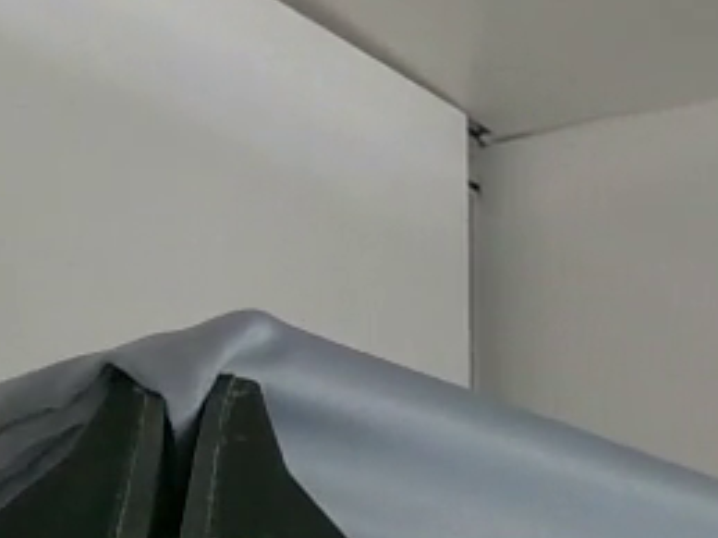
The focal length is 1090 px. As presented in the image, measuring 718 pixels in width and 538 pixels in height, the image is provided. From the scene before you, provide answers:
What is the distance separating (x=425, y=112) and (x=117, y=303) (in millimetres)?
456

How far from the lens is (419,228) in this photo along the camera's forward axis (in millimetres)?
1034

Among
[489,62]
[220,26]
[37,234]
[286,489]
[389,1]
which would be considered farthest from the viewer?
[489,62]

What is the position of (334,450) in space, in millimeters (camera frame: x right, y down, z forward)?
(-4, 29, 176)

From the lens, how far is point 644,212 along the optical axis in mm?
1074

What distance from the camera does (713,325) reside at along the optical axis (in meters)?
1.006

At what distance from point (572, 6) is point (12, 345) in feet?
1.735

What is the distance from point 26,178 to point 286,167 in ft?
0.868

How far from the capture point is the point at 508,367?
1116 mm

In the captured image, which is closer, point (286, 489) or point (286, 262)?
point (286, 489)

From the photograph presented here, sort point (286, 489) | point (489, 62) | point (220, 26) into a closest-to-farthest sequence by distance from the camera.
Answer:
point (286, 489) < point (220, 26) < point (489, 62)

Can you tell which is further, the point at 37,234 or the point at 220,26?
the point at 220,26

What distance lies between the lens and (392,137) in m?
1.017

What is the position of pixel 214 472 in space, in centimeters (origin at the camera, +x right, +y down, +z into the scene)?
(-1.4, 1.9, 10.3)

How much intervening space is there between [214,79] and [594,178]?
0.450 meters

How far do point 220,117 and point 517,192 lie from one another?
17.12 inches

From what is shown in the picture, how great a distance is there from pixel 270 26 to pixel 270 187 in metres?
0.138

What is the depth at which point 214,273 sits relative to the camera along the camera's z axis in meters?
0.795

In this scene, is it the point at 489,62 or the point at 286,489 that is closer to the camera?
the point at 286,489

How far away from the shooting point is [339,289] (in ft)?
3.000

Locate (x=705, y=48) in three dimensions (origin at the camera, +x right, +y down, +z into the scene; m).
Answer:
(0.291, -0.187, 0.963)

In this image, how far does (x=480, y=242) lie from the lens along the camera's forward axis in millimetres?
1173

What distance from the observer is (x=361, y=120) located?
979 mm
